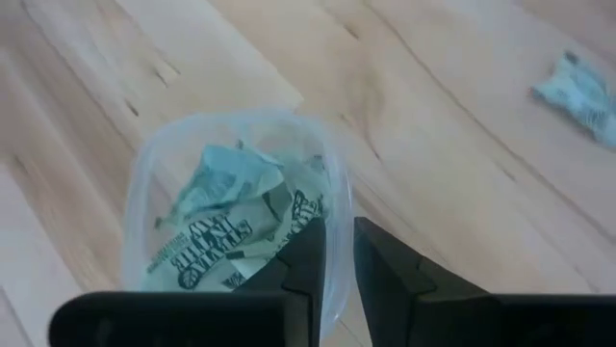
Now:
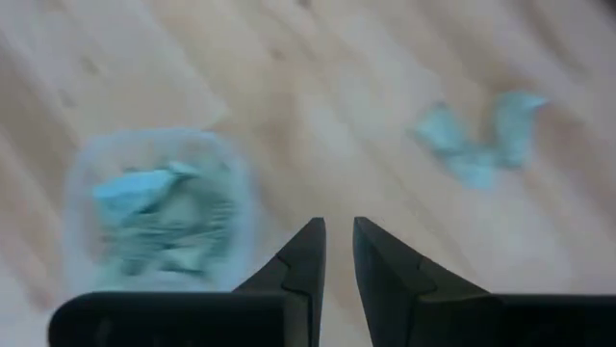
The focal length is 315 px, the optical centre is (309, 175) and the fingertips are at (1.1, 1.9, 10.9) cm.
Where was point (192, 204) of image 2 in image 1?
[262, 202]
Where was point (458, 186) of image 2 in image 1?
[596, 153]
